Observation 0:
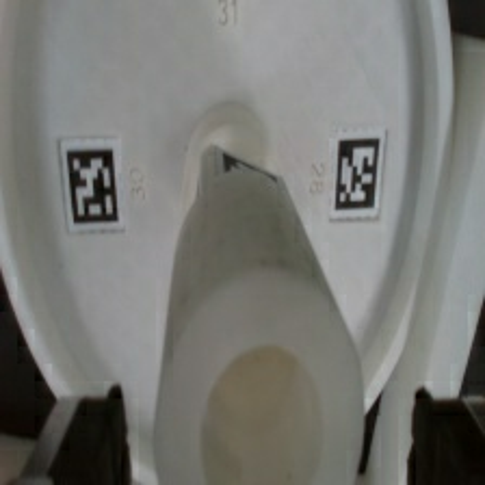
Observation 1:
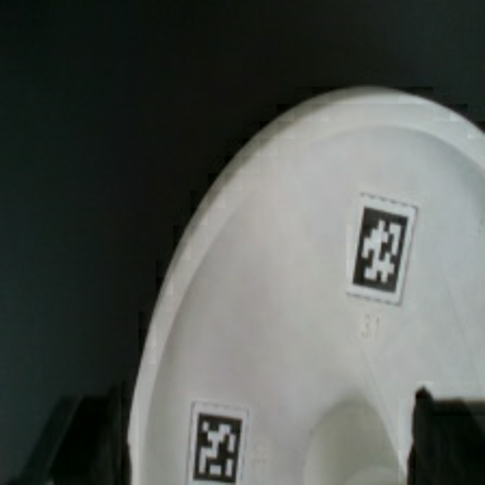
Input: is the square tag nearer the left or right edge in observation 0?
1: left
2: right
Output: 1: left
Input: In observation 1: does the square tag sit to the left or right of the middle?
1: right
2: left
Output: 1: right
